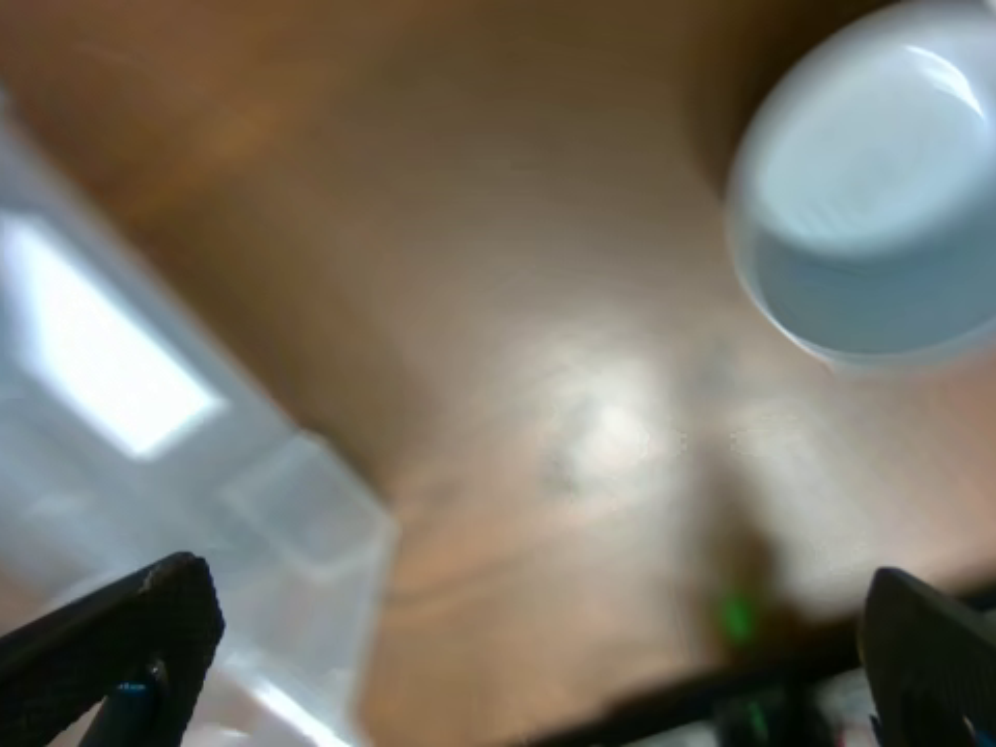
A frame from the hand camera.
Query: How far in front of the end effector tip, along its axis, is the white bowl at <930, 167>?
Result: 7.7 inches.
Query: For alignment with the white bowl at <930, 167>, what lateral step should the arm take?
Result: 6.0 inches to the right.
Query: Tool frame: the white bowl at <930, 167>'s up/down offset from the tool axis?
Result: 1.4 inches up.
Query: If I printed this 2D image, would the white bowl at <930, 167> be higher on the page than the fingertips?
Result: Yes.
